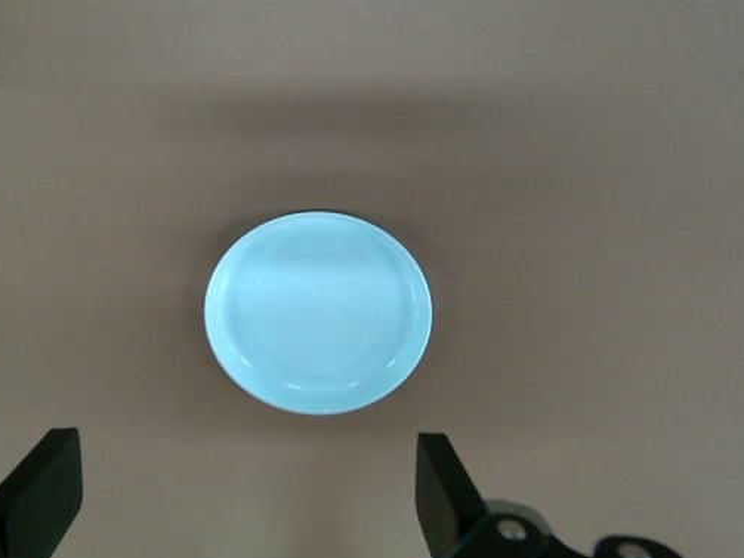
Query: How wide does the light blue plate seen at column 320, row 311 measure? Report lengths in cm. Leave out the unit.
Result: 18.8
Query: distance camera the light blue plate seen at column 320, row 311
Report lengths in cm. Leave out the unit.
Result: 48.4
